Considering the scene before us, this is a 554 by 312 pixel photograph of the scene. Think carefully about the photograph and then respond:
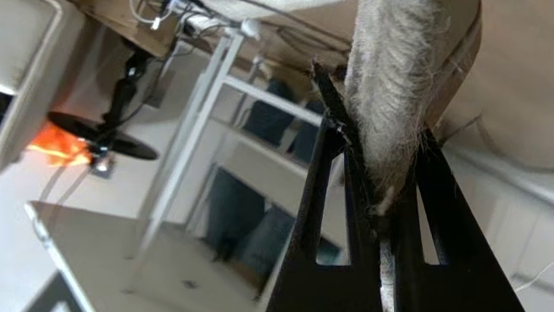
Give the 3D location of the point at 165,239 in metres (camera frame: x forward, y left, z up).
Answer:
(1.752, 0.378, -0.285)

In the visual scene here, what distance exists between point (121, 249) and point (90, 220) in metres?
0.18

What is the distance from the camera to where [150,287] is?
1.36m

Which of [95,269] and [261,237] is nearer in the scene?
[95,269]

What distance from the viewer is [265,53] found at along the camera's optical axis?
183.0 centimetres

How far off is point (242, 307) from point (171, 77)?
1.22 meters

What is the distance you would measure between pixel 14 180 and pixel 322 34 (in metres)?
1.59

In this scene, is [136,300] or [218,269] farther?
[218,269]

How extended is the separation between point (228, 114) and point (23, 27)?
2.193 feet

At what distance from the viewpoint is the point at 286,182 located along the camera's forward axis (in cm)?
153.1

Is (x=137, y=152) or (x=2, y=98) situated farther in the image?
(x=137, y=152)

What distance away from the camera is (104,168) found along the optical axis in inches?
88.38

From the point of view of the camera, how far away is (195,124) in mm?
1326

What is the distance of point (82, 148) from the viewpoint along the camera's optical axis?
1.94 metres

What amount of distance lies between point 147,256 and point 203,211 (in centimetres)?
34.7

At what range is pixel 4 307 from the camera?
7.118 ft

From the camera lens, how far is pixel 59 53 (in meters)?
1.54

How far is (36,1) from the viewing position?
53.11 inches

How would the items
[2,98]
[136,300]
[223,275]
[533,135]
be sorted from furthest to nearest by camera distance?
[223,275]
[2,98]
[136,300]
[533,135]

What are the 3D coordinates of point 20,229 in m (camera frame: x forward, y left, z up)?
(2.132, 1.041, -0.298)

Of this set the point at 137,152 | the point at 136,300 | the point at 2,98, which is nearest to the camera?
the point at 136,300

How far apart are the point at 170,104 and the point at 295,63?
813 millimetres

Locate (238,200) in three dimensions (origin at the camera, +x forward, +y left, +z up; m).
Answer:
(1.770, 0.132, -0.153)
